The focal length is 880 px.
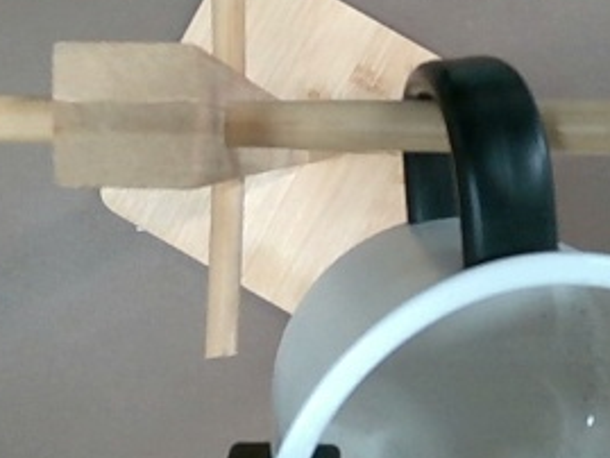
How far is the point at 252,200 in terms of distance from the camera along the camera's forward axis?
48.1cm

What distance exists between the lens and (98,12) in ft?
1.612

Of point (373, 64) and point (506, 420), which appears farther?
point (373, 64)

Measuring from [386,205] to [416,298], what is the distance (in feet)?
1.117

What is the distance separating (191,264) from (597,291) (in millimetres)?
330

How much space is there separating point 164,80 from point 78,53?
0.051 feet

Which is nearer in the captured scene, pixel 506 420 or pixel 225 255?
pixel 506 420

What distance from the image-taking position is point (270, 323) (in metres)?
0.492

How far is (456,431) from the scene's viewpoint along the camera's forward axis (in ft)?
0.725

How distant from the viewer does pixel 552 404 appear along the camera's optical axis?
21.3 cm

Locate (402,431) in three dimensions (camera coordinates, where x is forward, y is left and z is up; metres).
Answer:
(0.223, -0.025, -0.051)

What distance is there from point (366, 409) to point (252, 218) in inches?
10.58

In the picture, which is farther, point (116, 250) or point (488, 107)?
point (116, 250)

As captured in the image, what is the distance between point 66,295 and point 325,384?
0.387 metres

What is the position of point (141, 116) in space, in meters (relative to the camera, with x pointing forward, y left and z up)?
(0.154, 0.029, 0.020)

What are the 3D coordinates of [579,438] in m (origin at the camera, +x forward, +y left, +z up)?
(0.212, -0.066, -0.051)

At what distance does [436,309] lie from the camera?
13.7 centimetres

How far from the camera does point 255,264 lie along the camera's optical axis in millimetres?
483

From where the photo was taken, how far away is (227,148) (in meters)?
0.172

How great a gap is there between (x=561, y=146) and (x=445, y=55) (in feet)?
1.072

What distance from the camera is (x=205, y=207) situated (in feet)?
1.588

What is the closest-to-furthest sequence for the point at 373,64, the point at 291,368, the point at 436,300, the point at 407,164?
the point at 436,300, the point at 291,368, the point at 407,164, the point at 373,64

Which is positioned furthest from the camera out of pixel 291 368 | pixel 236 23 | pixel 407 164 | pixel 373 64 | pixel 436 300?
pixel 373 64
